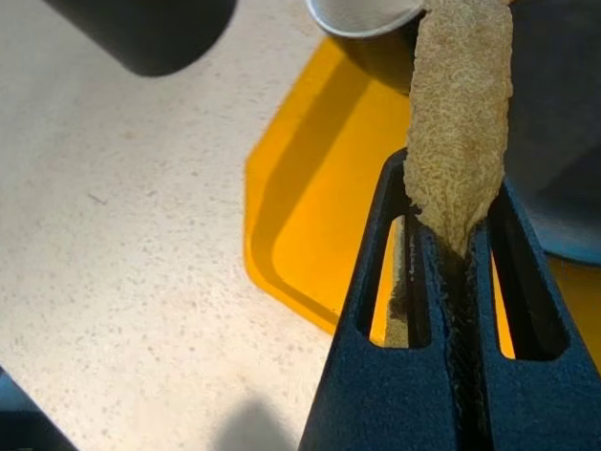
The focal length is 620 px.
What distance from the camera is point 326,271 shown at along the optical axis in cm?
40.4

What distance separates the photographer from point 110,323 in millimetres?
481

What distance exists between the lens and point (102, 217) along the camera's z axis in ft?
1.699

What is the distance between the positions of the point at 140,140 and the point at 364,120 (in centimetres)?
20.0

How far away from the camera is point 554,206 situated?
33.3 cm

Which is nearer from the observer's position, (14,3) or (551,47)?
(551,47)

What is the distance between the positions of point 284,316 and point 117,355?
137 millimetres

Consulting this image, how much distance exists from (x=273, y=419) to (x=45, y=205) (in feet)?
0.953

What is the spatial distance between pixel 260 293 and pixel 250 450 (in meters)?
0.098

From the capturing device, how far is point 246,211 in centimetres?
42.6

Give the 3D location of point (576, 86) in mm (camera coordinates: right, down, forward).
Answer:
(164, -83, 347)

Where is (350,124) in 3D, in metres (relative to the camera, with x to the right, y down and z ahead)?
(0.036, -0.071, 0.428)

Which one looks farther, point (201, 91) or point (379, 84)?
point (201, 91)

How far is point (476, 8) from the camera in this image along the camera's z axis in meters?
0.102

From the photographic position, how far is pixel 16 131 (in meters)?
0.604

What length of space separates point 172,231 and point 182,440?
0.148 m

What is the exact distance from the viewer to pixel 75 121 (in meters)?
0.569

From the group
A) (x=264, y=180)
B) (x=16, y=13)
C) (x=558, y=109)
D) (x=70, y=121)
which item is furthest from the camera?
(x=16, y=13)

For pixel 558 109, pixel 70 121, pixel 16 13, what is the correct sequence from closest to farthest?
pixel 558 109, pixel 70 121, pixel 16 13

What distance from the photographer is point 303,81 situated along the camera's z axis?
1.398 feet

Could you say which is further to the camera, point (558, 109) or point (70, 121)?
point (70, 121)

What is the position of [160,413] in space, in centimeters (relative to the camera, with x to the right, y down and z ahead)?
(-9.1, 12.5, 43.5)

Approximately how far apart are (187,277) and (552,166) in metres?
0.263
